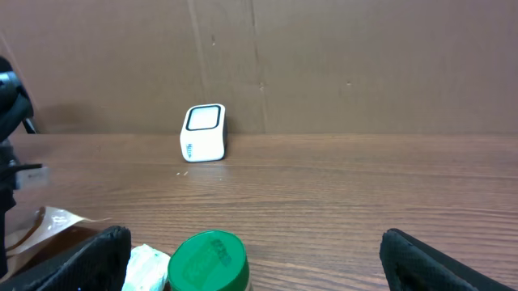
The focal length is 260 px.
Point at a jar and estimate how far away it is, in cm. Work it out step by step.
Pixel: (207, 267)
Edges: (169, 260), (247, 260)
Size in the image = 247 - 169 = 78 px
Physical size ≈ 6.6 cm
Depth = focal length × physical size / size in the image = 260 × 6.6 / 78 = 22.0 cm
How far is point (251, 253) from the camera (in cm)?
32.2
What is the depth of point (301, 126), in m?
0.628
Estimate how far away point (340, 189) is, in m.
0.418
